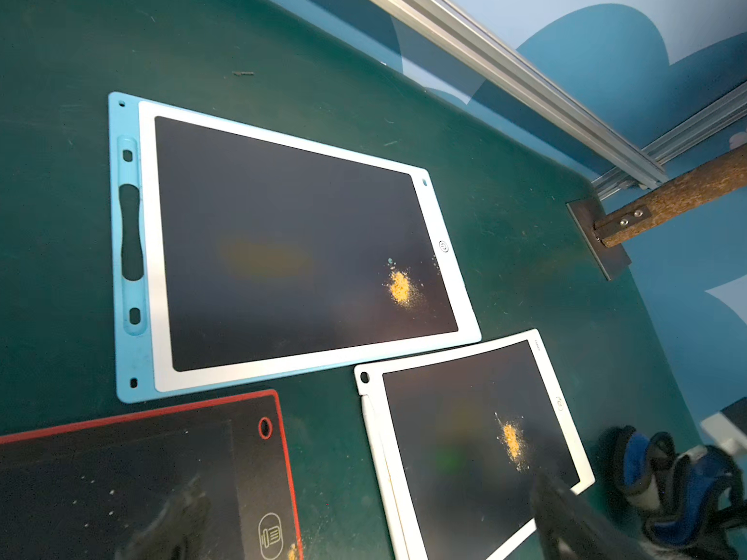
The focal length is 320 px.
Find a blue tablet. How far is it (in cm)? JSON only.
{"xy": [286, 266], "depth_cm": 22.6}
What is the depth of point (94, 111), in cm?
19.7
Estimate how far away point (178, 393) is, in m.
0.170
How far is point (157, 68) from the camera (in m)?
0.230
